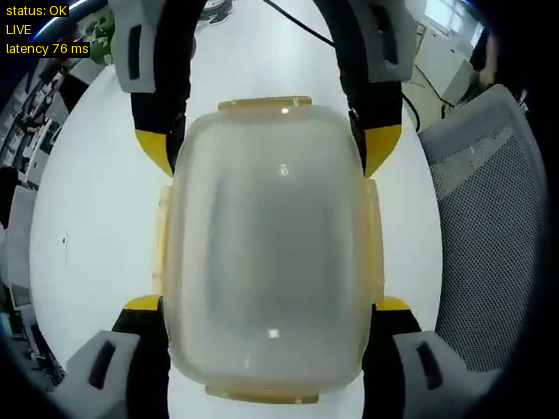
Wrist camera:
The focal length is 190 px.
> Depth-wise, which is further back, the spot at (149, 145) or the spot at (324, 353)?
the spot at (324, 353)
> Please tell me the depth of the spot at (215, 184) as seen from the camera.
15 centimeters
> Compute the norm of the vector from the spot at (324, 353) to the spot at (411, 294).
10 centimeters
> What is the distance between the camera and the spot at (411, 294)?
13 centimeters
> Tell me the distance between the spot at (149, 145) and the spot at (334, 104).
20 centimeters
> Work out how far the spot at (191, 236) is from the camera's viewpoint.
14 centimeters
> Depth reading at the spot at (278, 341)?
13 centimeters
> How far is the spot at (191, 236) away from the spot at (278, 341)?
12 centimeters
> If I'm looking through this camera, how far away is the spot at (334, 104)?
19 centimeters
